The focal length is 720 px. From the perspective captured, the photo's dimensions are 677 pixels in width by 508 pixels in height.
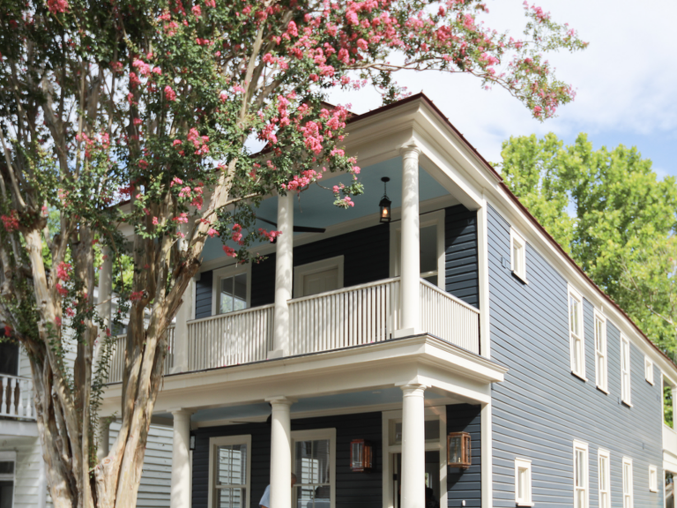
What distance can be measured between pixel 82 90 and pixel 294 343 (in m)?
4.33

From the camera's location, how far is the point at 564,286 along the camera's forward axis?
1510 centimetres

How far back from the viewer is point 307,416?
12688 millimetres

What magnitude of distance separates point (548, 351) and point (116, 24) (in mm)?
9426

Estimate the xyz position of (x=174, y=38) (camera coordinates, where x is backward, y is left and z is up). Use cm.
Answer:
(-810, 186, 244)

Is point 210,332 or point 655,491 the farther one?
point 655,491

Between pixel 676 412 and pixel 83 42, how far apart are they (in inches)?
899

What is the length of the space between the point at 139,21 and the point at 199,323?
4.76 m

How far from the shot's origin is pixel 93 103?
9.21 metres

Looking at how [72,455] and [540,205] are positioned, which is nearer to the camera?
[72,455]

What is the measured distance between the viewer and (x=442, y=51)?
446 inches

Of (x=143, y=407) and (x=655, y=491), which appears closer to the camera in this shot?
(x=143, y=407)

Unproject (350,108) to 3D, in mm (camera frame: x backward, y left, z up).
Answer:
(-9406, -163, 1916)

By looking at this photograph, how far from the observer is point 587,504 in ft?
46.0

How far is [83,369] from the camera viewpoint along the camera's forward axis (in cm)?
859

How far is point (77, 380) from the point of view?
8562 millimetres

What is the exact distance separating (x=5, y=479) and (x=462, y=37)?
14399 mm

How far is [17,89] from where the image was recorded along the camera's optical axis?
9.01 meters

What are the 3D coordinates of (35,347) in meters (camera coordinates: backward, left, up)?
(-8.73, 3.70, -1.13)

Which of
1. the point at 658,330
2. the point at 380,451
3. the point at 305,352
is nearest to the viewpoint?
the point at 305,352

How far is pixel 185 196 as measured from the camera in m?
7.86

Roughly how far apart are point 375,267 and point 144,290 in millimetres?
4877

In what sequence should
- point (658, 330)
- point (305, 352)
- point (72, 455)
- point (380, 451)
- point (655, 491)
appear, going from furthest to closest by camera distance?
point (658, 330) > point (655, 491) > point (380, 451) > point (305, 352) > point (72, 455)
